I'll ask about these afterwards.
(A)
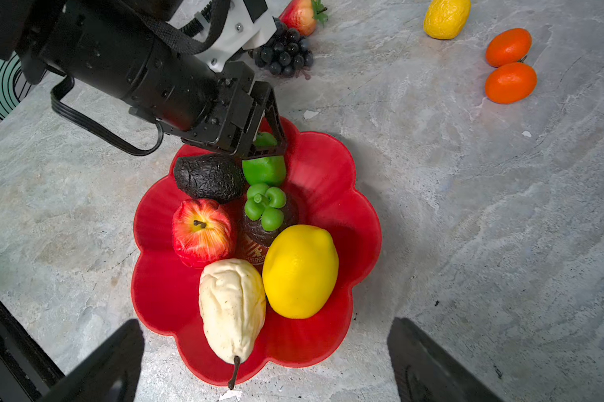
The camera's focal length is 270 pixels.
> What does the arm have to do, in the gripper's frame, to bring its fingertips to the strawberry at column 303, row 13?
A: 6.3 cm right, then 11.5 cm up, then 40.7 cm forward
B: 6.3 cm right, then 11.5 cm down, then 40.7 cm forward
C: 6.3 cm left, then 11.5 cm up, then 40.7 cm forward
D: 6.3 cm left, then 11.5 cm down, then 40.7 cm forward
A
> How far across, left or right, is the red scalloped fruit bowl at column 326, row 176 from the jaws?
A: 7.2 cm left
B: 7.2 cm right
B
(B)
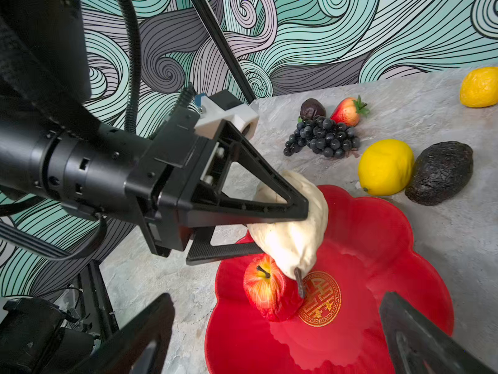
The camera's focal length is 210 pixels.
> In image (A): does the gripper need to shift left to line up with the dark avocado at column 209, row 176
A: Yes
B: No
A
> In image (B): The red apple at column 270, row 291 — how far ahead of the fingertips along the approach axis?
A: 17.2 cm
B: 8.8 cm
B
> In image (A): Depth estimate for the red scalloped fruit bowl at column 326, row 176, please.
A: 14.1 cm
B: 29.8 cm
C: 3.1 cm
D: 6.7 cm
B
